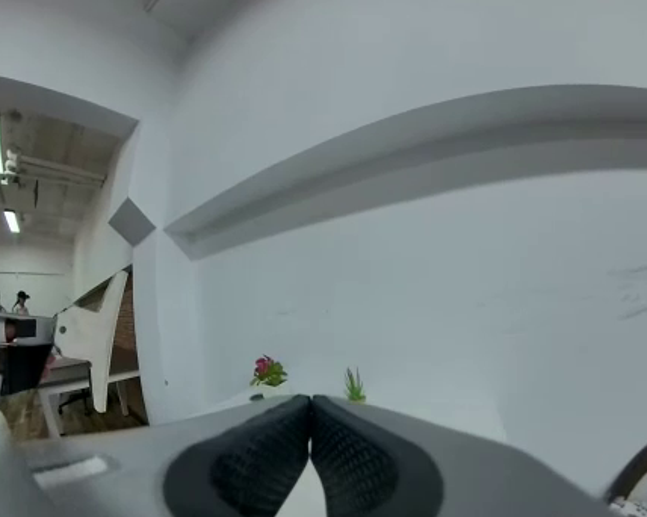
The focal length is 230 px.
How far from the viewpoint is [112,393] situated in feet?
6.212

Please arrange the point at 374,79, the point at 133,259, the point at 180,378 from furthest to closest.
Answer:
the point at 133,259 → the point at 180,378 → the point at 374,79

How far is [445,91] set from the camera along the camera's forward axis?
44.3 cm

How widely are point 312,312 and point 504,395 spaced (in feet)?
1.982

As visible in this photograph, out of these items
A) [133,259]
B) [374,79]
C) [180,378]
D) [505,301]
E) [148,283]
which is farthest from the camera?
[133,259]

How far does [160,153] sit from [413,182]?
1236mm

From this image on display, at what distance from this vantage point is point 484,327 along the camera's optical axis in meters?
0.493

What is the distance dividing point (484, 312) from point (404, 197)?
0.374 m

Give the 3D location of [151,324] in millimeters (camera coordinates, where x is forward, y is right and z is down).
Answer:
(906, -827, 303)

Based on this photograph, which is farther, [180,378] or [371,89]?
[180,378]

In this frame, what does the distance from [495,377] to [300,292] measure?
0.623 meters

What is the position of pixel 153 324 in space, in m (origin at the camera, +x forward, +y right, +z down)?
(0.897, -0.810, 0.300)

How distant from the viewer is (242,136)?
29.38 inches

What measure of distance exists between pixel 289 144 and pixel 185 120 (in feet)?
2.777

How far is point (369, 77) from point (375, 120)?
15.2 cm

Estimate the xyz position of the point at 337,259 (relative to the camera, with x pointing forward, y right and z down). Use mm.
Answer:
(702, 44, 2)

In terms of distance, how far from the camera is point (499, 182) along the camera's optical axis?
514 millimetres

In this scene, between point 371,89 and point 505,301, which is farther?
point 371,89

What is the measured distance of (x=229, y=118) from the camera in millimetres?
807

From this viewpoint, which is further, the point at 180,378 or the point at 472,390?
the point at 180,378

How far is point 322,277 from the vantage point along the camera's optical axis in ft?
2.358

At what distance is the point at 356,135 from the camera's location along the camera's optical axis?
0.564 m

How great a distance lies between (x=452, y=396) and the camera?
0.499m
